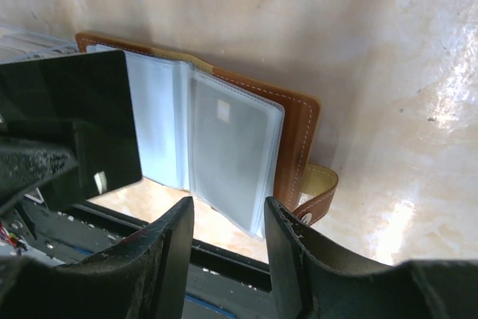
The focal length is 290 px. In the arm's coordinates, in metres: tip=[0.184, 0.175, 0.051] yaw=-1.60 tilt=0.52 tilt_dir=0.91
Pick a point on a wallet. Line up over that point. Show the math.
Wallet: at (225, 126)
Going straight down, the gripper lands at: (242, 182)
Offset right in the picture ≈ -0.013 m
Offset up in the picture ≈ 0.031 m
Picture right, in the arm's axes = (cos(yaw), sin(yaw)) = (cos(-1.60), sin(-1.60)) = (-0.029, -1.000)
Picture up, in the arm's axes = (-sin(yaw), cos(yaw)) = (1.000, -0.029)
Move = offset right * picture right + offset up * picture up = -0.013 * (-0.029, -1.000) + 0.031 * (1.000, -0.029) = (0.031, 0.012) m
Goal = tip + move = (0.184, 0.175) + (0.031, 0.012) = (0.215, 0.187) m
Length of the move = sqrt(0.031^2 + 0.012^2) = 0.033 m
Lined up to begin with (within 0.02 m)? 0.033 >= 0.02, so no
